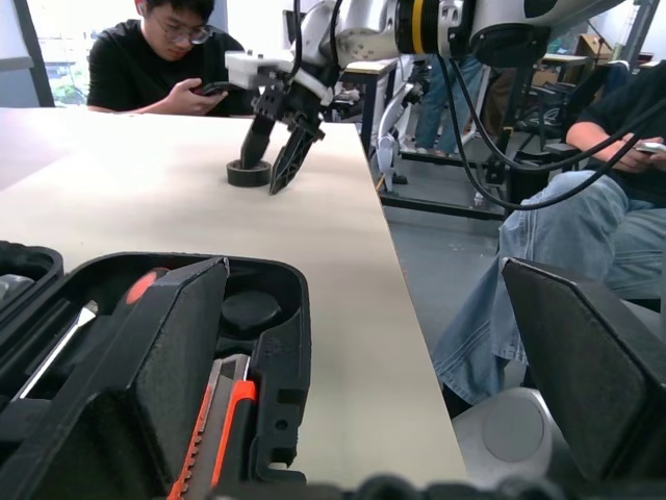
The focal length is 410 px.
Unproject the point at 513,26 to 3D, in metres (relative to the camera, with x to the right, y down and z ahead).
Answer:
(0.137, -0.171, 0.307)

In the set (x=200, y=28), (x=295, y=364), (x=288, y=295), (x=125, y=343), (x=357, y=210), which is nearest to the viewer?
(x=125, y=343)

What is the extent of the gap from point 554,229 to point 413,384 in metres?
0.792

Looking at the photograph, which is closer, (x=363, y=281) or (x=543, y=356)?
(x=543, y=356)

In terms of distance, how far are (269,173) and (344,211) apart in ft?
0.335

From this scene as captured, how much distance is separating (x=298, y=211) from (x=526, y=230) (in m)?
0.723

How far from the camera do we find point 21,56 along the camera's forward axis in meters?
0.983

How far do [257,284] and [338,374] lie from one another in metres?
0.071

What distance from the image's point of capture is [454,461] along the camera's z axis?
181 millimetres

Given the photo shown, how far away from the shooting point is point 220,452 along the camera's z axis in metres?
0.156

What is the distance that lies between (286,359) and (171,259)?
0.105 metres

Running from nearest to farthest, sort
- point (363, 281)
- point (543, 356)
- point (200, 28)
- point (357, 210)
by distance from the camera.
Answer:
point (543, 356) → point (363, 281) → point (357, 210) → point (200, 28)

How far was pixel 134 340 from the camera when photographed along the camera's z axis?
63 mm

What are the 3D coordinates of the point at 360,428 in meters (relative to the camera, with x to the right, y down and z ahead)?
(0.013, 0.083, 0.191)

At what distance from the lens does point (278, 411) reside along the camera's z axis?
0.167 meters

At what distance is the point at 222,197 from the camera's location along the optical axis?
0.402m

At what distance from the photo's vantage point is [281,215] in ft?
1.255

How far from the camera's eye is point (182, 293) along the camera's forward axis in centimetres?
7.5

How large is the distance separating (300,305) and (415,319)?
3.24 inches

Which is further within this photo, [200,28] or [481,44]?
[200,28]

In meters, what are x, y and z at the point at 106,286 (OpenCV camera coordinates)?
(-0.135, 0.021, 0.243)

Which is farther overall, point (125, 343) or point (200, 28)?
point (200, 28)

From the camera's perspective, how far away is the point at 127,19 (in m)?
0.951
